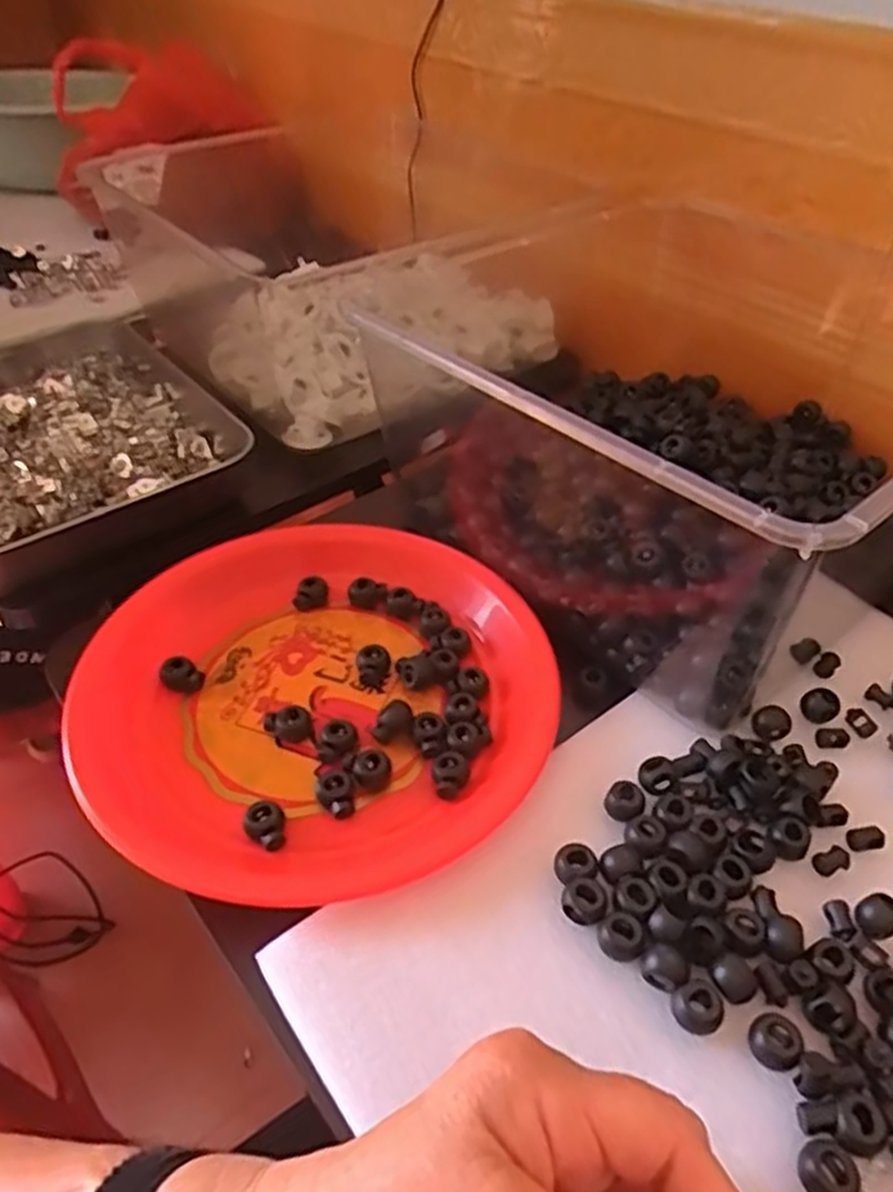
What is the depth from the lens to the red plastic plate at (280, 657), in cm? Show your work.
Opposite edges: (60, 723), (560, 723)
Physical span parallel to the image plane ≈ 25.0 cm
Span in pixels = 560 − 60 = 500 px
Focal length ≈ 800 px
Depth = focal length × physical span / span in pixels = 800 × 25.0 / 500 = 40.0 cm
